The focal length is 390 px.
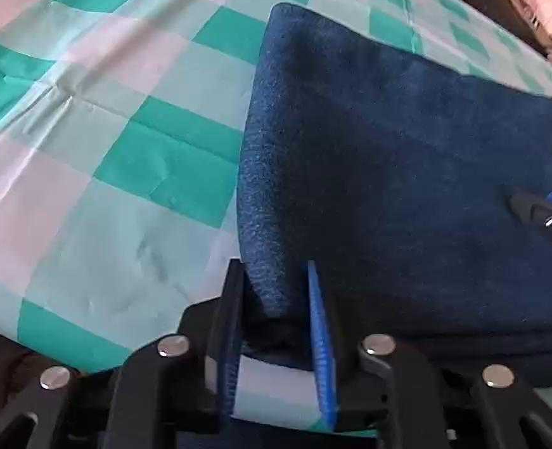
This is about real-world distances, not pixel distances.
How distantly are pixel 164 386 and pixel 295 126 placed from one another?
0.450 feet

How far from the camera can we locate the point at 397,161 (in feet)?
0.657

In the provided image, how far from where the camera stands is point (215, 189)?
173 mm

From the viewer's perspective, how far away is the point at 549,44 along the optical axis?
700 millimetres

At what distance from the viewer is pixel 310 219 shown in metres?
0.158

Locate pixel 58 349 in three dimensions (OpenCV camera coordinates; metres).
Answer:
(-0.078, 0.048, 0.122)

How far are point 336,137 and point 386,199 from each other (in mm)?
39

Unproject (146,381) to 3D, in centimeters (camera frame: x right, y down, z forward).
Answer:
(-2.5, 3.1, 6.9)

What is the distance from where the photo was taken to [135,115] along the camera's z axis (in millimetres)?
178

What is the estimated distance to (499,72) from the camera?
394 mm

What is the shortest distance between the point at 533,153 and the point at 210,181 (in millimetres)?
265

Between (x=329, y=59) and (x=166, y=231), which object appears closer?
(x=166, y=231)

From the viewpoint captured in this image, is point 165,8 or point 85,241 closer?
point 85,241

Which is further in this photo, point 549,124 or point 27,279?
point 549,124

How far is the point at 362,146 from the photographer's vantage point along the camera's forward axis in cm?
19.4

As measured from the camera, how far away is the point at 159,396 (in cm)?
6.6

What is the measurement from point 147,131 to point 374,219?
0.113 m
